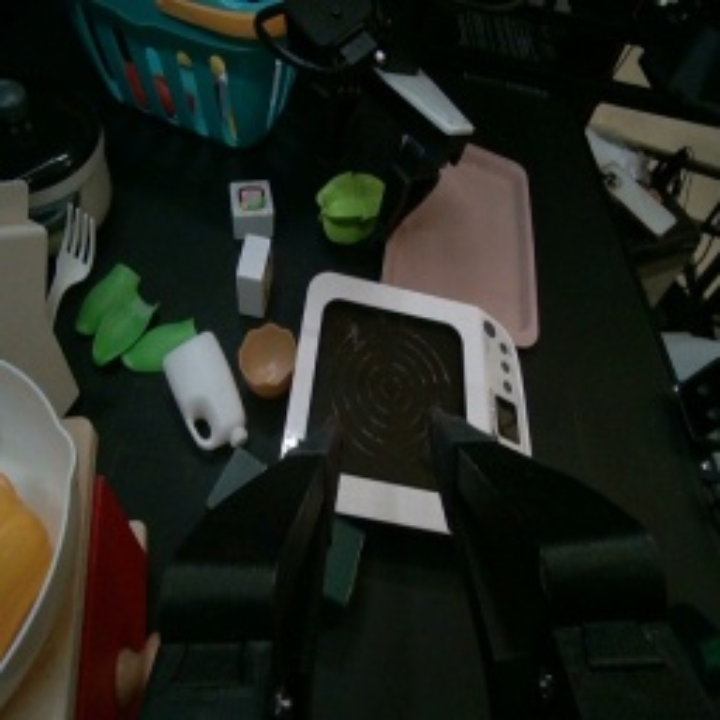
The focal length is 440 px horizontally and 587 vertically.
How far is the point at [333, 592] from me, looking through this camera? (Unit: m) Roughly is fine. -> 0.27m
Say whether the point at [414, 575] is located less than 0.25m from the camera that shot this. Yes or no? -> No
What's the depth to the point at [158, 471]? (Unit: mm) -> 324mm
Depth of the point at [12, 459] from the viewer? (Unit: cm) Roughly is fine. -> 18cm
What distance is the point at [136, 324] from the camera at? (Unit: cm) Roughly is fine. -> 36cm
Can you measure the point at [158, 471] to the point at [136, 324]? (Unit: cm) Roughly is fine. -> 10cm
